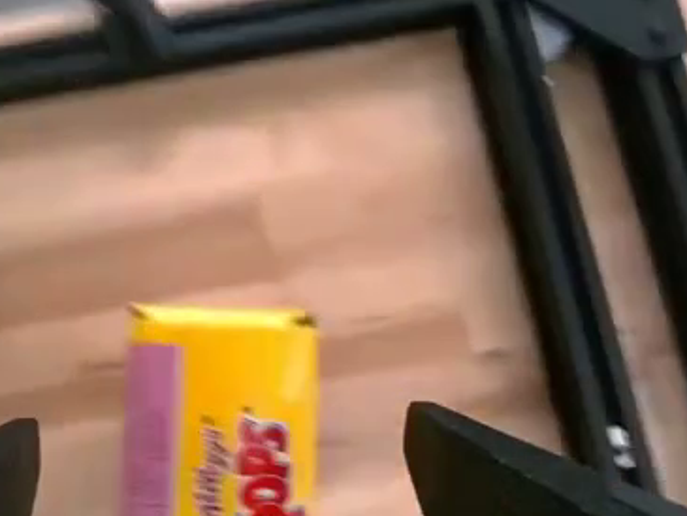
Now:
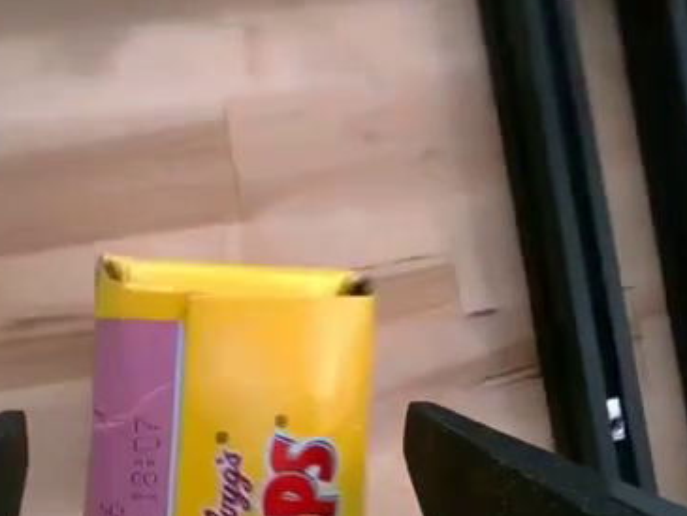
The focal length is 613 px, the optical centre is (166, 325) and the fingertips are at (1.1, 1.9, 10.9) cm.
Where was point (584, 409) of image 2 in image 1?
[587, 434]
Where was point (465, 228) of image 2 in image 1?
[472, 282]
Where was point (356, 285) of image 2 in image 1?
[305, 317]
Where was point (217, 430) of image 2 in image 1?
[201, 414]
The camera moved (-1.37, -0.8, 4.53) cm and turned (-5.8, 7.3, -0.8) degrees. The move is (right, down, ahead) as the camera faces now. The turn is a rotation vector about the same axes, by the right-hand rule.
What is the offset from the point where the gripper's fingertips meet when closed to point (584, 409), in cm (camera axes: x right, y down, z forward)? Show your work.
In image 1: (587, 434)
Lens distortion: small
With the camera's turn undone = (587, 434) rotated by (5.8, -7.3, 0.8) degrees = (475, 370)
Shift in x = 475 - 584 = -109 px
Pixels from centre = 475 - 166 = 309 px
Depth = (focal length × move right - pixels from centre × move ahead) / shift = (613 × (-1.37) - 309 × 4.53) / (-109) = (-839.81 - 1399.77) / (-109) = -2239.58 / (-109) = 20.5 cm
Right of the camera ≈ 14.1 cm
Down from the camera ≈ 2.9 cm
From the fingertips = (right, down, depth) - fingertips = (14.1, 2.9, 20.5) - (1.1, 1.9, 10.9) = (13.0, 1.0, 9.6) cm
Is that point where the fingertips would close? no
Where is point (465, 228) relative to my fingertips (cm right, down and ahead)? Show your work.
In image 1: (472, 282)
Lens distortion: small
With the camera's turn undone = (472, 282) rotated by (5.8, -7.3, 0.8) degrees = (384, 226)
Shift in x = 384 - 465 = -81 px
Pixels from centre = 384 - 166 = 218 px
Depth = (focal length × move right - pixels from centre × move ahead) / shift = (613 × (-1.37) - 218 × 4.53) / (-81) = (-839.81 - 987.54) / (-81) = -1827.35 / (-81) = 22.6 cm
Right of the camera = (x - centre x) × depth / focal length = (465 - 166) × 22.6 / 613 = 11.0 cm
Down from the camera = (y - centre y) × depth / focal length = (228 - 325) × 22.6 / 613 = -3.6 cm
From the fingertips = (right, down, depth) - fingertips = (11.0, -3.6, 22.6) - (1.1, 1.9, 10.9) = (9.9, -5.5, 11.7) cm
Is that point where the fingertips would close? no
